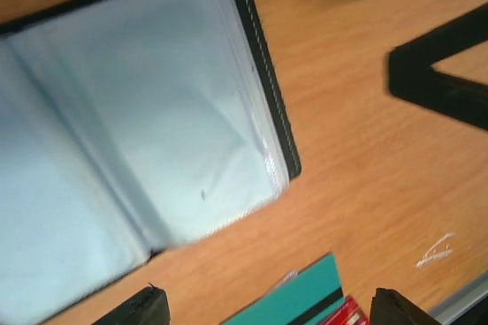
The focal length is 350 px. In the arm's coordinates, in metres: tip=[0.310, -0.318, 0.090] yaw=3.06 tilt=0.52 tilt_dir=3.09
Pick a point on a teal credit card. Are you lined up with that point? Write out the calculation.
Teal credit card: at (296, 306)
Spot straight below the gripper: (196, 211)
Gap right in the image ≈ 0.065 m
Gap up in the image ≈ -0.099 m
Image right, in the arm's axes = (cos(yaw), sin(yaw)) = (cos(3.06), sin(3.06)) = (-0.997, 0.082)
Image up, in the arm's axes = (-sin(yaw), cos(yaw)) = (-0.082, -0.997)
Move = gap right × image right + gap up × image up = 0.065 × (-0.997, 0.082) + (-0.099) × (-0.082, -0.997) = (-0.057, 0.104) m
Goal = tip + move = (0.310, -0.318) + (-0.057, 0.104) = (0.253, -0.214) m
Distance to move = √((-0.057)² + 0.104²) = 0.119 m
Lined up (within 0.02 m)? 0.119 ≥ 0.02, so no
